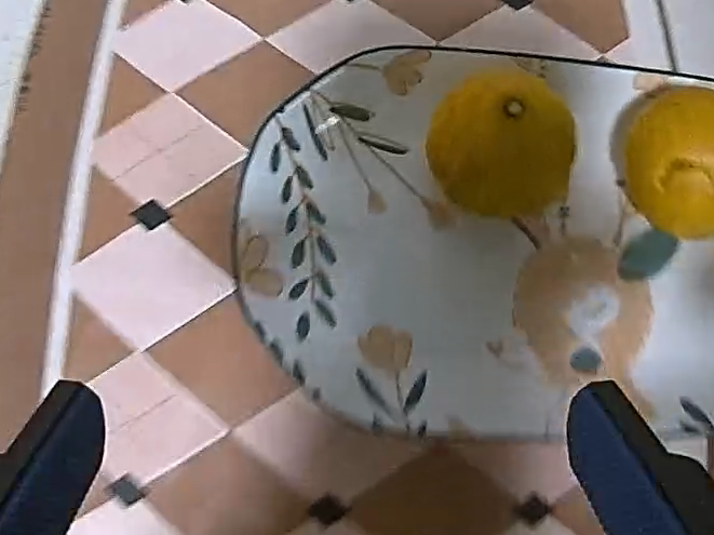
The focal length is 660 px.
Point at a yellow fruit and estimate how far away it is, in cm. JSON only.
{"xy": [503, 141], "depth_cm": 22.6}
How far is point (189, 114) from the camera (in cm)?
30.0
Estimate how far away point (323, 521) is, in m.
0.242
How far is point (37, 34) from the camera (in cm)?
31.8
